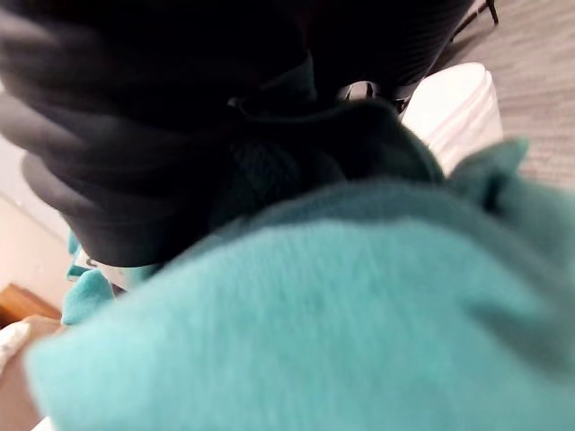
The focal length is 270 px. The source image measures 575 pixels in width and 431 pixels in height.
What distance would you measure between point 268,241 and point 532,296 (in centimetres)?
4.5

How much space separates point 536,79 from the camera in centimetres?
91.9

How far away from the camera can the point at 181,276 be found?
2.05 inches

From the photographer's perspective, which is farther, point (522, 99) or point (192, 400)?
point (522, 99)

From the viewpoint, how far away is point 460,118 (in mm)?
521

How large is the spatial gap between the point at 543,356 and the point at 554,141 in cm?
101.2

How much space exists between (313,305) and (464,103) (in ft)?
2.084

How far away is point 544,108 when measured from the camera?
81.9 cm

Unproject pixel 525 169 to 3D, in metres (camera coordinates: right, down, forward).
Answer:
(0.660, -0.154, 0.727)

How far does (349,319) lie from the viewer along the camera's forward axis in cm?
4.5

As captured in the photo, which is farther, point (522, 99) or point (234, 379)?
point (522, 99)

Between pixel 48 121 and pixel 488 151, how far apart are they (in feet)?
0.341

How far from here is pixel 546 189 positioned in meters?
0.055

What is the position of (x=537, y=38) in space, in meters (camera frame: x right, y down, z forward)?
(1.048, -0.768, 1.069)

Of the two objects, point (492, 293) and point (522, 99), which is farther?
point (522, 99)

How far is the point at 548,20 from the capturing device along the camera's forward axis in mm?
1095

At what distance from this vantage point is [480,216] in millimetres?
50

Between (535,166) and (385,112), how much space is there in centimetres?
93.5

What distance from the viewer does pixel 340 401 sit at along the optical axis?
0.040 meters

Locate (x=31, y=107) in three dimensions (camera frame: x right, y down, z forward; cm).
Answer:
(-4.3, -2.1, 4.7)
